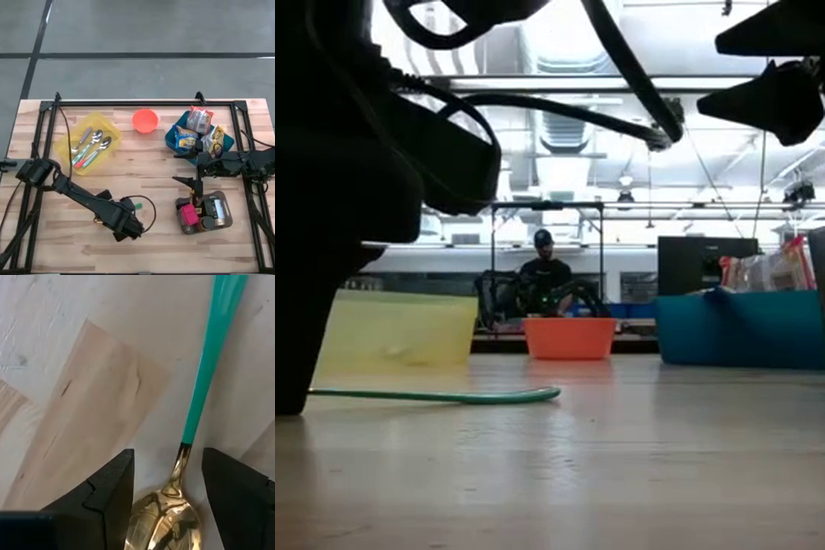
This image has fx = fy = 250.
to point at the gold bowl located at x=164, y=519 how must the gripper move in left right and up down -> Left 3 millimetres; down 28 millimetres.
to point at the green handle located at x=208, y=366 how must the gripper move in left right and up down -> Right 12 millimetres; up 41 millimetres.
